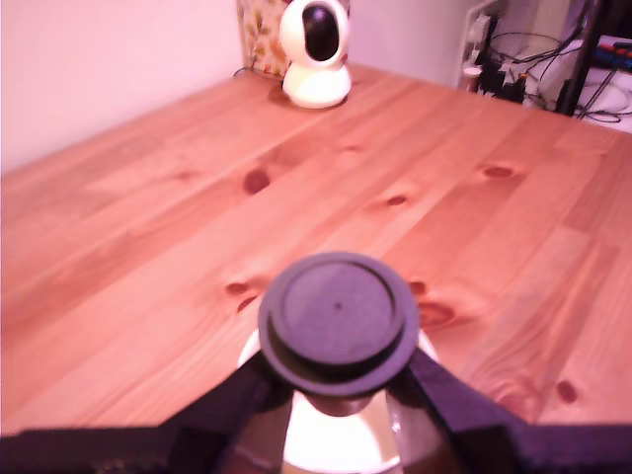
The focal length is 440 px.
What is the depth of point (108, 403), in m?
0.262
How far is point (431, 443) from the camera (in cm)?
8.1
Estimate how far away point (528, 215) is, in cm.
37.7
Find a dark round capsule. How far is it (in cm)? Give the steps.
Location: (336, 322)
Opposite edges: (258, 325), (419, 325)
Apparent size = 419 - 258 = 161 px
Actual size ≈ 3.5 cm
Distance = focal length · actual size / apparent size = 440 · 3.5 / 161 = 9.6 cm
